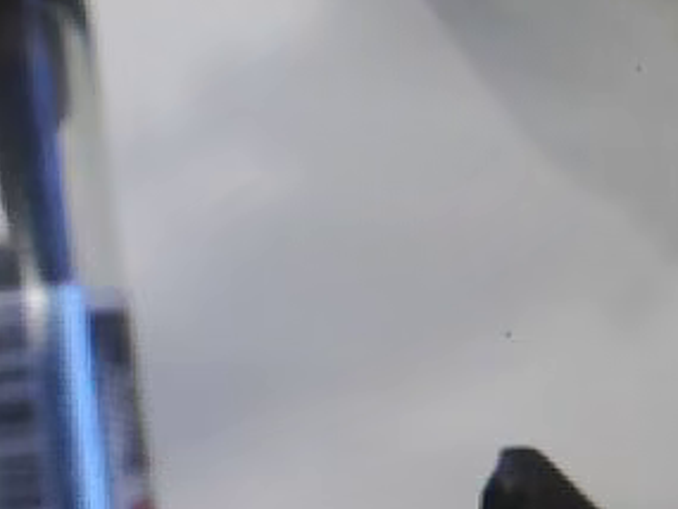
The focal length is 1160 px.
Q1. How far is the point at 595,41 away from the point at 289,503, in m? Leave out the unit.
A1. 0.159

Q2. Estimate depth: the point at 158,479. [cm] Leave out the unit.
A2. 31.5

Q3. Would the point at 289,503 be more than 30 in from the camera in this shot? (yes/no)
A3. No

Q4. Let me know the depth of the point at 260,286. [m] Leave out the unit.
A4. 0.319

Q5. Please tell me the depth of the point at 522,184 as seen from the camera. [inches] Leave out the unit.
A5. 13.3

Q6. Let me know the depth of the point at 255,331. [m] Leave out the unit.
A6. 0.320

